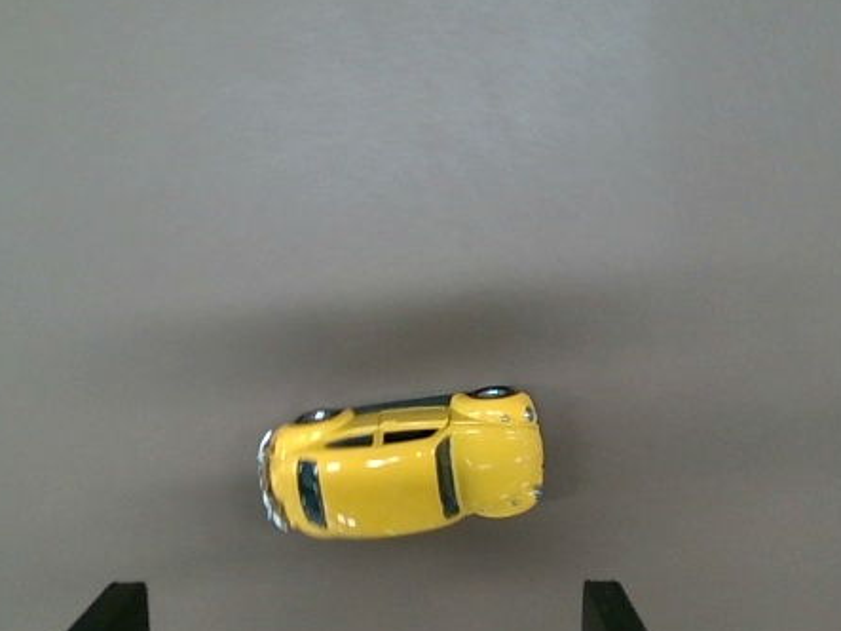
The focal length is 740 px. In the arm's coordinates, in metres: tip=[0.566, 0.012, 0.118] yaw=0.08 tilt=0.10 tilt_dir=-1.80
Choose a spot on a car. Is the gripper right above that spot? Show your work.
Car: at (399, 462)
Spot straight below the gripper: (395, 429)
Gap right in the image ≈ 0.002 m
Gap up in the image ≈ -0.008 m
Image right, in the arm's axes = (cos(yaw), sin(yaw)) = (cos(0.08), sin(0.08)) = (0.997, 0.080)
Image up, in the arm's axes = (-sin(yaw), cos(yaw)) = (-0.080, 0.997)
Move = gap right × image right + gap up × image up = 0.002 × (0.997, 0.080) + (-0.008) × (-0.080, 0.997) = (0.003, -0.008) m
New position = tip + move = (0.566, 0.012) + (0.003, -0.008) = (0.569, 0.004) m
Distance to move = √(0.003² + (-0.008)²) = 0.009 m
Lined up (within 0.02 m)? 0.009 < 0.02, so yes
